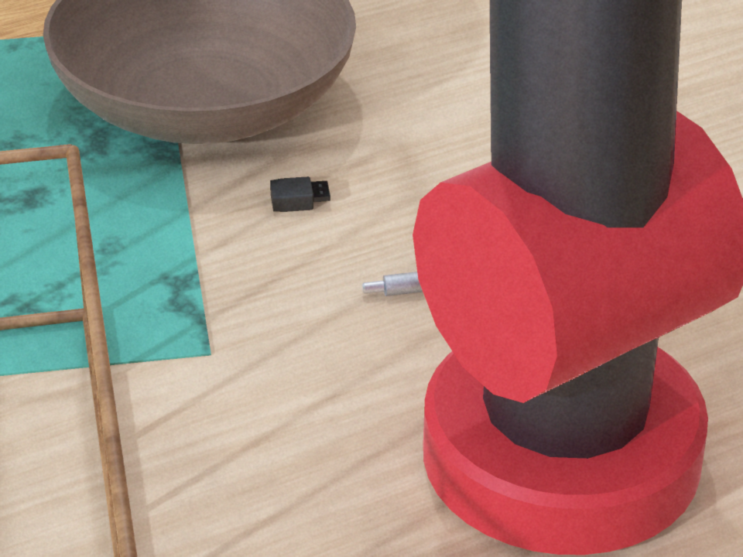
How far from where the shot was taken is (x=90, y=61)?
112.3cm

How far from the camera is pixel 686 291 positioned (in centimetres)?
80.7

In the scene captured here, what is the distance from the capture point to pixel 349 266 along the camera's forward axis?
1.01 metres

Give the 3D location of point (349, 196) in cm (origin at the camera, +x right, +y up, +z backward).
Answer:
(-1.1, 4.2, -105.7)

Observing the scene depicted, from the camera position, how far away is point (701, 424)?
0.87 metres

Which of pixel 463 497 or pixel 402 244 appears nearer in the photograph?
pixel 463 497

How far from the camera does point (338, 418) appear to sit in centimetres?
92.4

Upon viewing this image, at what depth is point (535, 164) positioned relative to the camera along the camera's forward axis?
774 millimetres

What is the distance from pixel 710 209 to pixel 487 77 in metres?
0.36

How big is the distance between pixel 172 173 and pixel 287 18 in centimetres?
13.6

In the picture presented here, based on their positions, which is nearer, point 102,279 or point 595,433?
point 595,433

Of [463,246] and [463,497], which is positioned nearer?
[463,246]

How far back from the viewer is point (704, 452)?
0.91 metres

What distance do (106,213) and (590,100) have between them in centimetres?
36.3

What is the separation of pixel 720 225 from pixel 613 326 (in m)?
0.06

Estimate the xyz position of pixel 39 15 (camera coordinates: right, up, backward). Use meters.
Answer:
(-0.459, 0.363, -2.827)

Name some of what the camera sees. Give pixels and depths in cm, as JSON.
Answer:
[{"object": "bowl", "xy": [199, 62], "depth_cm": 114.6}]

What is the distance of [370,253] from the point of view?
1020 mm
